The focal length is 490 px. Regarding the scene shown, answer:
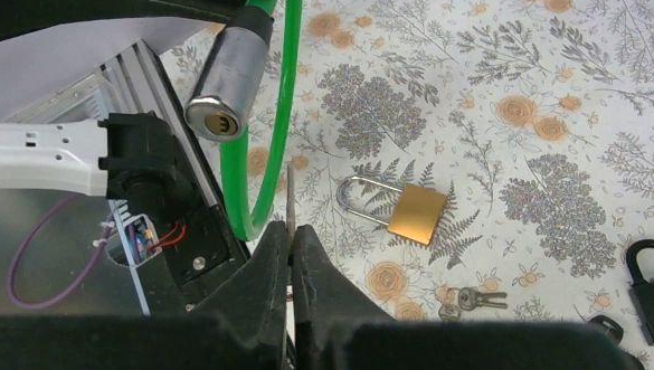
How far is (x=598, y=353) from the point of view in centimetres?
3.5

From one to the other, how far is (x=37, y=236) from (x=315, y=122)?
1.300ft

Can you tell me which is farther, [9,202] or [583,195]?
[9,202]

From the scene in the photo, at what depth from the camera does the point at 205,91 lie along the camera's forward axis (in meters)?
0.156

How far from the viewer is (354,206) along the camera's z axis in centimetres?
53.8

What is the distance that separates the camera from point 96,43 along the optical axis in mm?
702

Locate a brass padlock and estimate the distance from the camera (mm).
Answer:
[415, 212], 502 mm

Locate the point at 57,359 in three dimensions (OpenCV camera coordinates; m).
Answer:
(-0.018, 0.012, 0.032)

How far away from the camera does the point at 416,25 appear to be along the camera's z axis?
0.627 m

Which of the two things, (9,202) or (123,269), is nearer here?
(123,269)

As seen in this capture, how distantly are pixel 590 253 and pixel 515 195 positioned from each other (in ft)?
0.279

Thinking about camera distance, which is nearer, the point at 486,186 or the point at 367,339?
the point at 367,339

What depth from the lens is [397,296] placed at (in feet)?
1.598

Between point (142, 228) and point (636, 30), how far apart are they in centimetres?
61.6

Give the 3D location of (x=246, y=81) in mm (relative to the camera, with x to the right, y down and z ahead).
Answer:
(-28, -36, 164)

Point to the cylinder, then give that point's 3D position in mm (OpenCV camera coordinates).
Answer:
(225,92), at (-34, -31, 157)

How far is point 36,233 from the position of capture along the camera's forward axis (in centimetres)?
61.6

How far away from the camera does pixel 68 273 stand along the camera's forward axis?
1.898 feet

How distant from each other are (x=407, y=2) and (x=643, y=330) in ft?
1.496

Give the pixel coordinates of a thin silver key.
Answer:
(290, 193)
